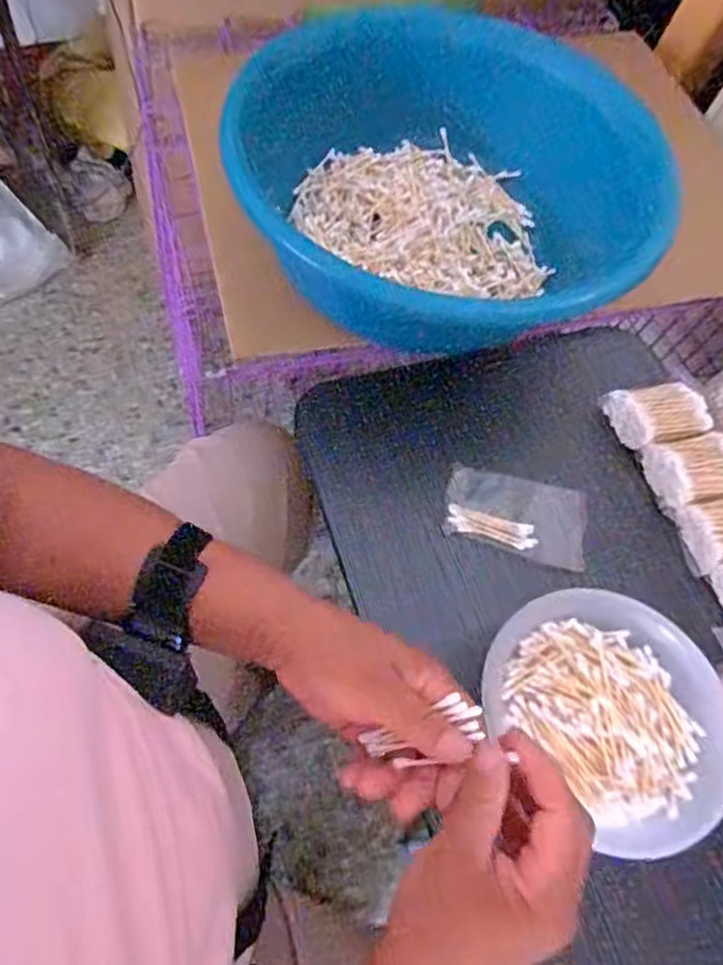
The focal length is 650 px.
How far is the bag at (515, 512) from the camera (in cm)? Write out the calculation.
Endpoints: (445, 501), (585, 532)
Actual size ≈ 12.8 cm
Size in pixels = √((585 - 445)² + (532 - 501)²) = 143 px
Depth = focal length · actual size / size in pixels = 650 · 12.8 / 143 = 58.2 cm
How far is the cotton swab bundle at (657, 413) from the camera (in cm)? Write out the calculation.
Endpoints: (609, 425), (704, 399)
Actual size ≈ 9.3 cm
Size in pixels = √((704 - 609)² + (425 - 399)²) = 98 px
Depth = focal length · actual size / size in pixels = 650 · 9.3 / 98 = 61.7 cm
